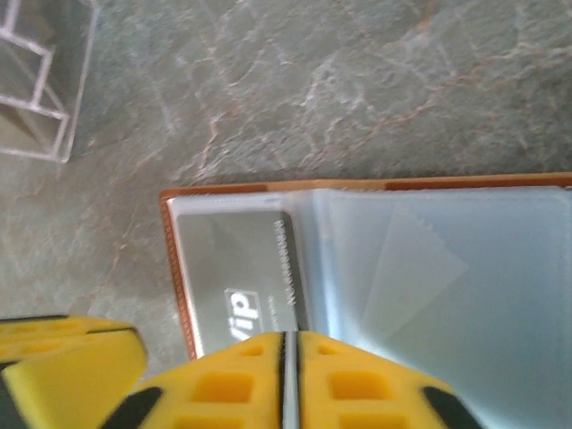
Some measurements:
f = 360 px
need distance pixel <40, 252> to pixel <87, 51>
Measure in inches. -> Looks like 6.8 in.
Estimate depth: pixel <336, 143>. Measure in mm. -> It's about 104 mm away.
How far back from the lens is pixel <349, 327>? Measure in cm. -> Somewhere near 10.2 cm.
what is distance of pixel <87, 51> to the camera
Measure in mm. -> Pixel <87, 51> sits about 168 mm away.
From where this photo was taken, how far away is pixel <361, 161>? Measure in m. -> Looks like 0.100 m.
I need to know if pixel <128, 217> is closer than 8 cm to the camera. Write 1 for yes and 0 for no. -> 0
